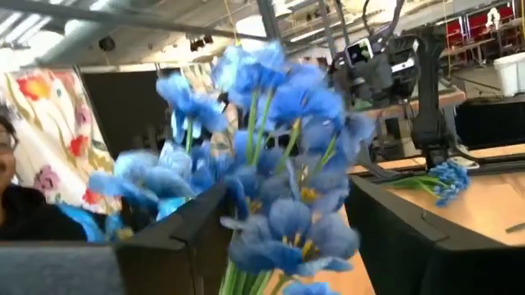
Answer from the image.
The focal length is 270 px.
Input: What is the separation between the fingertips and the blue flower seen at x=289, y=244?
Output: about 0.024 meters
